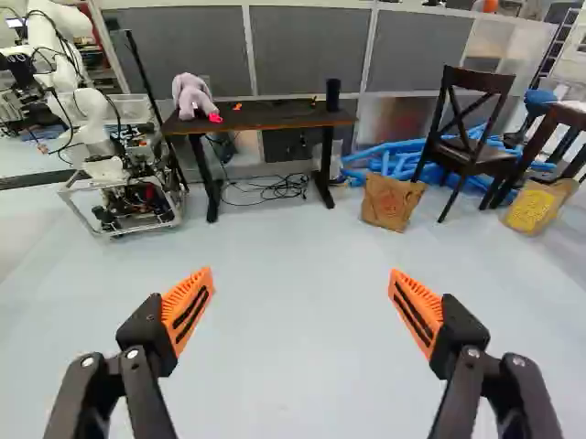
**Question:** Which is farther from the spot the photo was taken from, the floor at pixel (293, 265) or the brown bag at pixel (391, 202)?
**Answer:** Farther: the brown bag

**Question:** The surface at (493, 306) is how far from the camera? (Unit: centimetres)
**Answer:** Maybe 107.1 cm.

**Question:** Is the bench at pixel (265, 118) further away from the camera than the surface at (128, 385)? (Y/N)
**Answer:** Y.

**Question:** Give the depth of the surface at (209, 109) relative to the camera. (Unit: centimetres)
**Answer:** It's about 122.4 cm away.

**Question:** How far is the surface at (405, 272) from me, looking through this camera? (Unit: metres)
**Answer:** Depth: 1.233 m.

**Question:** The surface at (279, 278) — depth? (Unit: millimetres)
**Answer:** That's 1187 mm.

